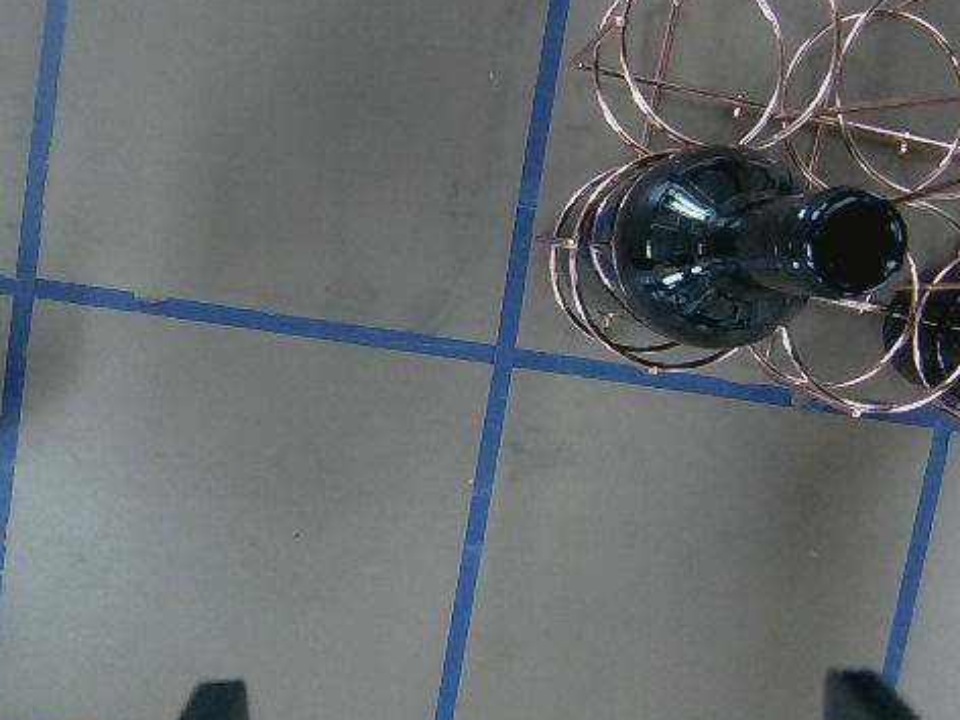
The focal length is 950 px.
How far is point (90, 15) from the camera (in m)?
0.461
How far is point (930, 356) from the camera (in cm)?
43.7
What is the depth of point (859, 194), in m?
0.233
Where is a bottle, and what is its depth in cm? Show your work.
Position in the image: (710, 245)
Opposite edges: (706, 146), (783, 321)
Apparent span = √((783 - 706)² + (321 - 146)²) = 191 px
Actual span ≈ 6.6 cm
Distance from the camera = focal length · actual span / apparent span = 950 · 6.6 / 191 = 32.8 cm
